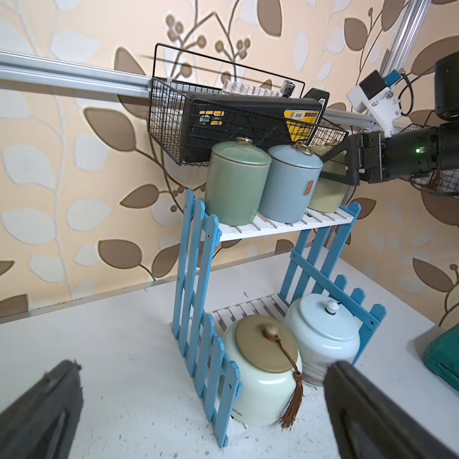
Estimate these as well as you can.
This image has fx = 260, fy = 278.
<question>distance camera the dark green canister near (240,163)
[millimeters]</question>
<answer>307 mm</answer>
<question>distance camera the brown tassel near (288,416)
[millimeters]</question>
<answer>378 mm</answer>
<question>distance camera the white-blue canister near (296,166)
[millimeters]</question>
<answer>341 mm</answer>
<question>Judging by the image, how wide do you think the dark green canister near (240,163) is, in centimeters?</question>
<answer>7.5 cm</answer>
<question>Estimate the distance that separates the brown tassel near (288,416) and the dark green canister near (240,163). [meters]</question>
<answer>0.351 m</answer>
